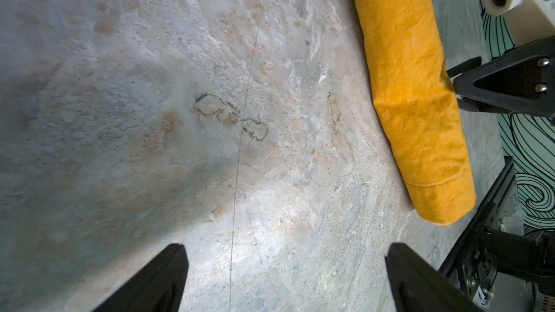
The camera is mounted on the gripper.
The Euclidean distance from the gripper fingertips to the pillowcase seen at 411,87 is 19.4 cm.
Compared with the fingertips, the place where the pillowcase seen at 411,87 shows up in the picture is higher.
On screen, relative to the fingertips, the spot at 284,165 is higher.
